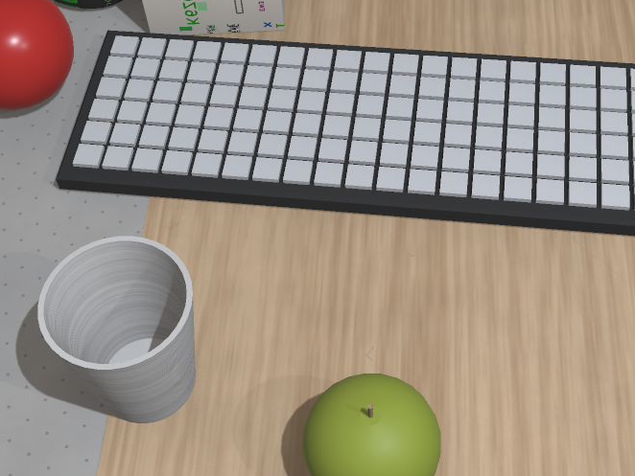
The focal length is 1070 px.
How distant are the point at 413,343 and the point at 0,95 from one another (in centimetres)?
30.4

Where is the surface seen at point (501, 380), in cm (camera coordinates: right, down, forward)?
(10.1, 7.8, 58.2)

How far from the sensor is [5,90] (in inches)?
26.37

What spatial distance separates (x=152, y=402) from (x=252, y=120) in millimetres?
206

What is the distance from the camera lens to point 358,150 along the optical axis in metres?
0.657

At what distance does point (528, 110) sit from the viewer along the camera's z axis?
668 mm

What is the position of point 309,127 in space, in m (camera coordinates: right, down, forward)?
(-0.005, -0.069, 0.669)

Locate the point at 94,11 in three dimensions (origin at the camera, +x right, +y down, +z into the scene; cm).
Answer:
(-16.0, -16.3, 76.5)

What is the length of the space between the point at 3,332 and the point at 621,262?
0.361m

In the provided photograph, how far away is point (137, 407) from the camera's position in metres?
0.555

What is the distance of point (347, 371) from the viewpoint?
1.938ft

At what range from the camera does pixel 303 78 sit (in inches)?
27.30

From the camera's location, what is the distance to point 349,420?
50.6 cm

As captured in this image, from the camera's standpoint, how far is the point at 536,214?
62.7 centimetres

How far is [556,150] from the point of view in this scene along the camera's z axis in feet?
2.127
